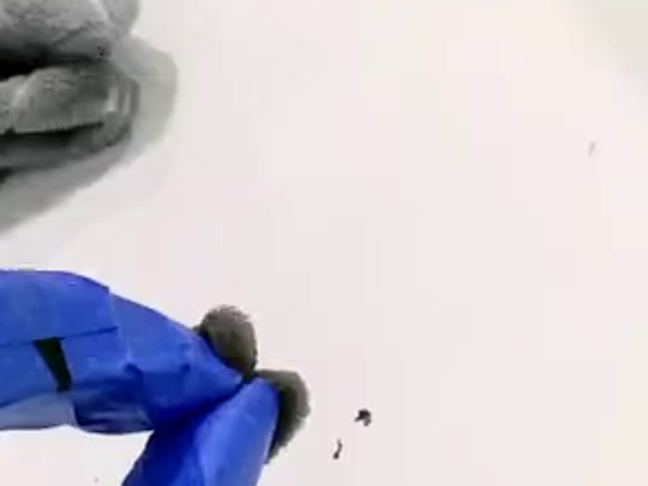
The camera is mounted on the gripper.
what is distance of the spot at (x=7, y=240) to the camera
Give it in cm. 27.7cm.
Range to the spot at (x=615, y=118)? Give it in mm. 204mm.
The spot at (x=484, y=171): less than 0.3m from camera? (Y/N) Y.
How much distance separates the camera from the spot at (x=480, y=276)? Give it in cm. 20.0cm.
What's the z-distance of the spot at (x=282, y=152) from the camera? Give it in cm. 24.4cm.
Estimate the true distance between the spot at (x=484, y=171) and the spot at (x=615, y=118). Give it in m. 0.028m.
